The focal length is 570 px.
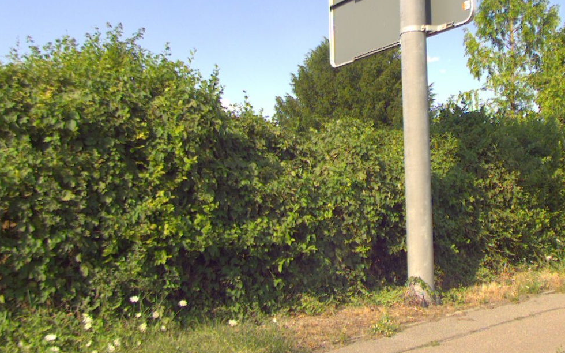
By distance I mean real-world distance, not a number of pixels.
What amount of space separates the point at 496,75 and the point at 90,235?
14.2m

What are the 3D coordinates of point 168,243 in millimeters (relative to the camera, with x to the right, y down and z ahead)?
(-989, 558, 5048)

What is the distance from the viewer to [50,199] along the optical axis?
4.51m

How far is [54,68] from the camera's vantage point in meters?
5.33

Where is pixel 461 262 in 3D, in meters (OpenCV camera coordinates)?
(2.41, 1.12, 7.54)

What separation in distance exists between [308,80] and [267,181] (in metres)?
13.9

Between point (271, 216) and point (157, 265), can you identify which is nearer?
point (157, 265)

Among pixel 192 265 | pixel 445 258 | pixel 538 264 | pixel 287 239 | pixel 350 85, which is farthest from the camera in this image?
pixel 350 85

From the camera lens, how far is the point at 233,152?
601cm

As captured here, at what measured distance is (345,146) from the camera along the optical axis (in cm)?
658

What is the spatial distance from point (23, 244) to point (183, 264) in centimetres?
152

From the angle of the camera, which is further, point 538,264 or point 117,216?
point 538,264

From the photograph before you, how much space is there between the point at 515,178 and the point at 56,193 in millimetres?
6164

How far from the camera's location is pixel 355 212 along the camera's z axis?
644cm

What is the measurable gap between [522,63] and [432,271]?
12.0 metres

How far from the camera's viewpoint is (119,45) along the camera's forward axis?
6172 millimetres

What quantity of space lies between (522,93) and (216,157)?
13685 millimetres

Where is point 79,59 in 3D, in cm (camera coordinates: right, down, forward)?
(-174, -97, 507)

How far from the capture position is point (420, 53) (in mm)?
6460

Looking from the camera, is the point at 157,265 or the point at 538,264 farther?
the point at 538,264

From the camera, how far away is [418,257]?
6.34 metres

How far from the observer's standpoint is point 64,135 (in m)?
4.88

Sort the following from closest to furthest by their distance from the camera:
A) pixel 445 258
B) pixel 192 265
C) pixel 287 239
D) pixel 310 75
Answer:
pixel 192 265
pixel 287 239
pixel 445 258
pixel 310 75
